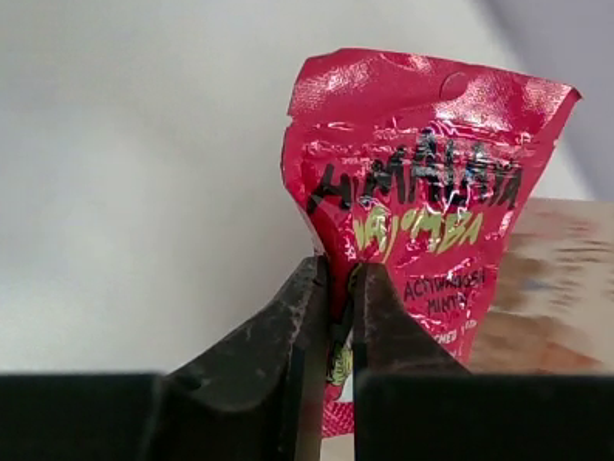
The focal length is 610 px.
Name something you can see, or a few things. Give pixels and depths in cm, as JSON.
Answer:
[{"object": "pink-red snack packet", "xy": [418, 194], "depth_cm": 14.5}]

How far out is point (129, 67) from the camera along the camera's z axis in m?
0.30

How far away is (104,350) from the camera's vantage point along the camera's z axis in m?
0.31

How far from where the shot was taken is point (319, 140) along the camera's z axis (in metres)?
0.14

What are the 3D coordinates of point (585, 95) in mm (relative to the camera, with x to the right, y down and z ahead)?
(276, -134, 573)

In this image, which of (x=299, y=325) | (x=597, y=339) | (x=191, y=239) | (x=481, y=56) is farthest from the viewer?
(x=481, y=56)

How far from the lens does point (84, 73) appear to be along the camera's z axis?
0.29m

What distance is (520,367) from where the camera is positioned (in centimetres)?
28.8

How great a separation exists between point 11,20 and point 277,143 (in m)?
0.15

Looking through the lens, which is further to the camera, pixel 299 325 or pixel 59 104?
pixel 59 104

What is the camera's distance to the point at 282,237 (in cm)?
37.6

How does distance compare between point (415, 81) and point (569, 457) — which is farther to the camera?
point (415, 81)

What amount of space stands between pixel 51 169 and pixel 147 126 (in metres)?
0.05

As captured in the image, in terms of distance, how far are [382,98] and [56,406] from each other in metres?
0.11

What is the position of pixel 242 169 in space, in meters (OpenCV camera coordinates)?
(-0.036, -0.035, 0.352)

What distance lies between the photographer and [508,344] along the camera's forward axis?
0.981ft

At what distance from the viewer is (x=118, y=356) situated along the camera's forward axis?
316 millimetres

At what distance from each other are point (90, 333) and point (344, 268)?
0.21 metres
